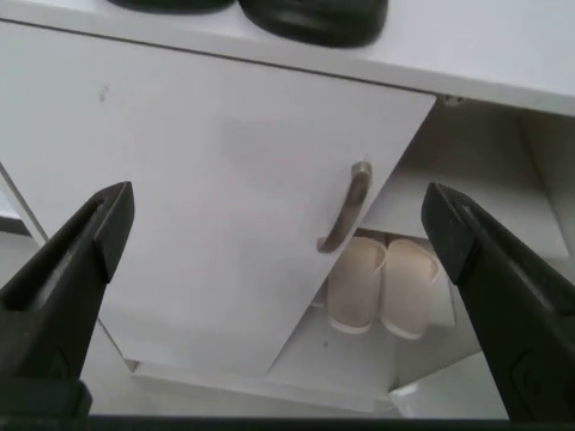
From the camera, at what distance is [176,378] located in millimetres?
854

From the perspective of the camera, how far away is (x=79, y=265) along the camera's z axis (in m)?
0.099

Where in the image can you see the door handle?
[344, 214]

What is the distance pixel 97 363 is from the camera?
0.827m

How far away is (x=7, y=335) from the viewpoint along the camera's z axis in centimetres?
8.5
